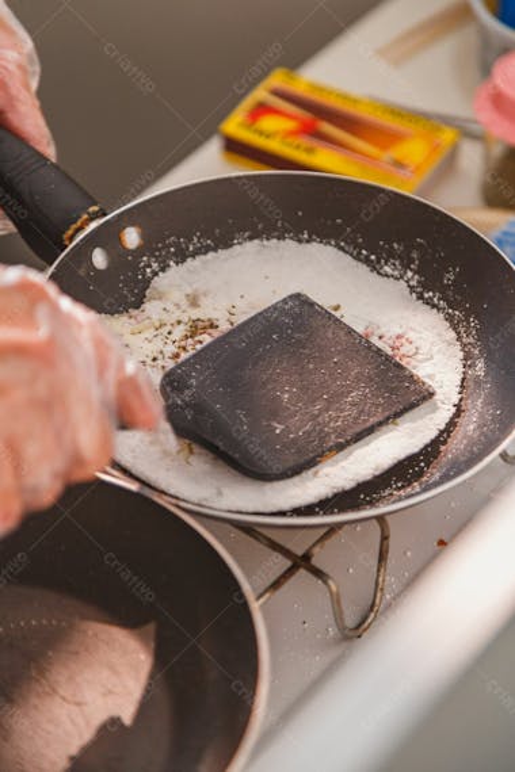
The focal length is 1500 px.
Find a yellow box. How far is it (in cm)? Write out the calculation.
Location: (334, 134)
Edge pixels: (228, 118), (450, 151)
Size in the image = sqrt((450 - 228)^2 + (151 - 118)^2) = 224 px
True size ≈ 11.7 cm
Distance = focal length * true size / size in the image = 1500 * 11.7 / 224 = 78.3 cm
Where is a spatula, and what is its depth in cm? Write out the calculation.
Location: (286, 390)
Edge pixels: (167, 404), (427, 385)
Size in the image = sqrt((427 - 167)^2 + (404 - 385)^2) = 261 px
True size ≈ 10.3 cm
Distance = focal length * true size / size in the image = 1500 * 10.3 / 261 = 59.2 cm
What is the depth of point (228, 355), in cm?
60.0
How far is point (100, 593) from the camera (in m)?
0.56
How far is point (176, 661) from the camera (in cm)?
54.4
